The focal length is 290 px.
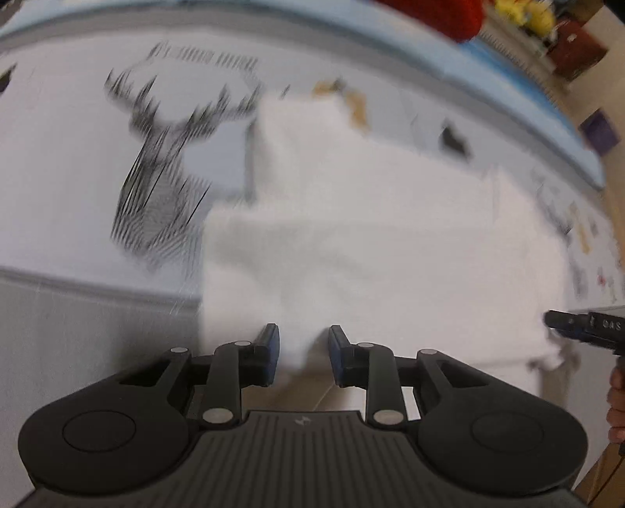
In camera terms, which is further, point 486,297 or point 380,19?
point 380,19

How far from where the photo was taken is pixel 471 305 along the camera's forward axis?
9.32 inches

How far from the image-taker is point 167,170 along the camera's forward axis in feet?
0.625

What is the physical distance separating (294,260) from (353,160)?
11.5 centimetres

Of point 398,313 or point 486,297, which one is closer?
point 398,313

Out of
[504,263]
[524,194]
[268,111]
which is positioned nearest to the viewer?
[268,111]

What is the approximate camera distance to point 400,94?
1.070ft

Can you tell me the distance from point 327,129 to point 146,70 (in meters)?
0.199

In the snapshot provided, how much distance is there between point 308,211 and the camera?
0.706ft

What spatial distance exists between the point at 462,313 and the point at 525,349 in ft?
0.384

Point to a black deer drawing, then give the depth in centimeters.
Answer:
[164,164], 19.1 centimeters

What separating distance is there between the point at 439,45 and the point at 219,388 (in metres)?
0.672

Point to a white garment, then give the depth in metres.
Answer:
[371, 242], 0.224 metres

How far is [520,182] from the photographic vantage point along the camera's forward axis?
36.4cm

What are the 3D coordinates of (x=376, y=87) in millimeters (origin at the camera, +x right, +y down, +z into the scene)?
(89, -218, 313)

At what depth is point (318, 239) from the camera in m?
0.210

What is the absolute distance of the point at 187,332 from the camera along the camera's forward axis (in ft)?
0.527

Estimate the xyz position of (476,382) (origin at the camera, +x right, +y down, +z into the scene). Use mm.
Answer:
(51, 37, 71)

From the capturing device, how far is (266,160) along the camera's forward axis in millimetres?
220
